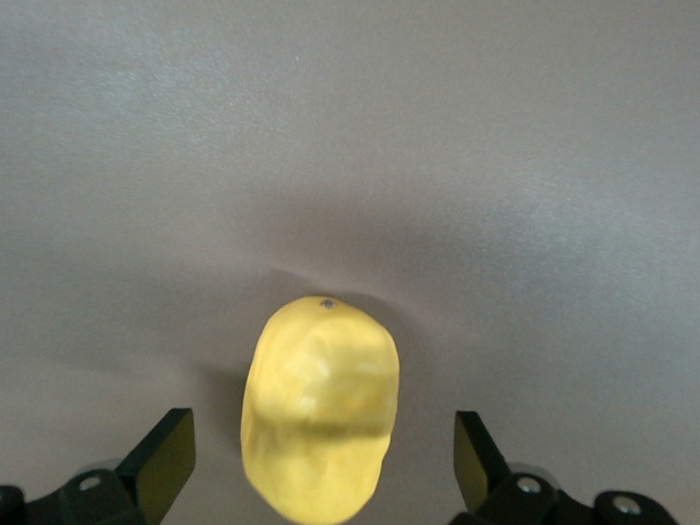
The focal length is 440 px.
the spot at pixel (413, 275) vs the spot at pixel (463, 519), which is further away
the spot at pixel (413, 275)
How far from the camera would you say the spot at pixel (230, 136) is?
17 cm
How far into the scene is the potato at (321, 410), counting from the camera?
14 cm
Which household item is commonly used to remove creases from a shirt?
A clothes iron
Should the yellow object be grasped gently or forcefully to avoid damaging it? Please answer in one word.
Gently
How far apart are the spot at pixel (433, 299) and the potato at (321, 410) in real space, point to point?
7 cm
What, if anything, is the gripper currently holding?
Nothing
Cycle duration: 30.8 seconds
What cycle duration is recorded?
The recorded cycle duration is 30.8 seconds.
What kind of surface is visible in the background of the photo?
A plain grey surface
